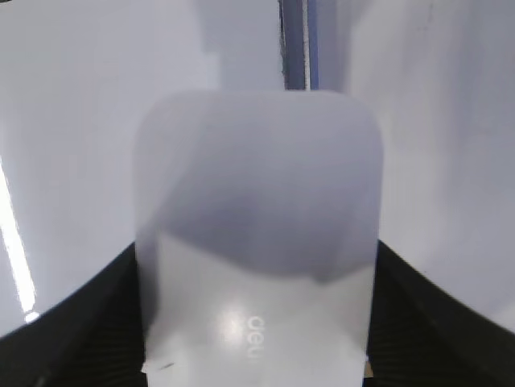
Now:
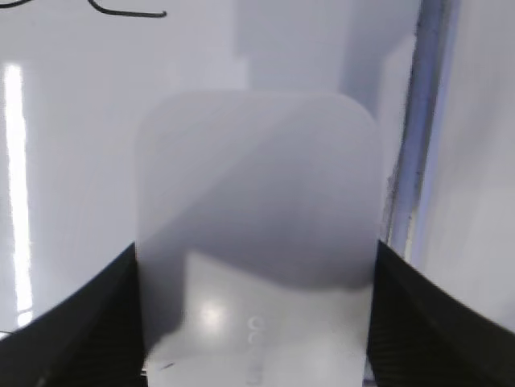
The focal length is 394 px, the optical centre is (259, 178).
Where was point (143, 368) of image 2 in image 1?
moved
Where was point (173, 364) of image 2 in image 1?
moved
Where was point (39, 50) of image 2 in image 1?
out of view
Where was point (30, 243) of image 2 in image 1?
out of view
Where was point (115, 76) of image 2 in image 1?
out of view
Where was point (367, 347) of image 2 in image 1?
on the gripper
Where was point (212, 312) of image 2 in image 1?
moved
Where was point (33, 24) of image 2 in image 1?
out of view
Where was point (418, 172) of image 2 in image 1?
hidden
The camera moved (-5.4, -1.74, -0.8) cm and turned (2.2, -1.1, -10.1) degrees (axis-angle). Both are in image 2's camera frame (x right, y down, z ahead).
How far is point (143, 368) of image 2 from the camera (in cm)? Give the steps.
In image 1: it moved, so can't triangulate
Estimated depth ≈ 10.3 cm
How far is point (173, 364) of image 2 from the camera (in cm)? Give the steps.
In image 1: it moved, so can't triangulate
Estimated depth ≈ 10.3 cm
